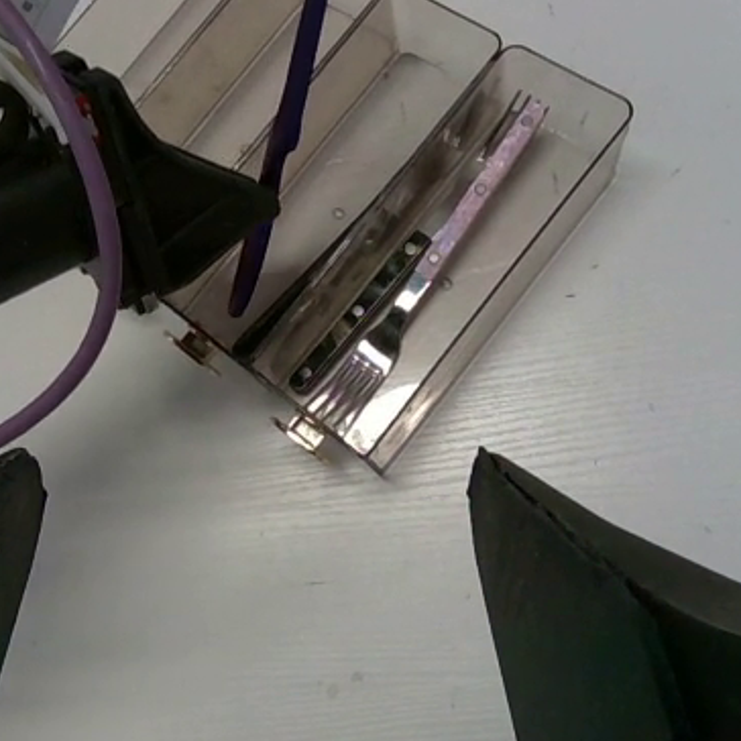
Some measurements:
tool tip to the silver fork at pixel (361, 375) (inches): 12.1
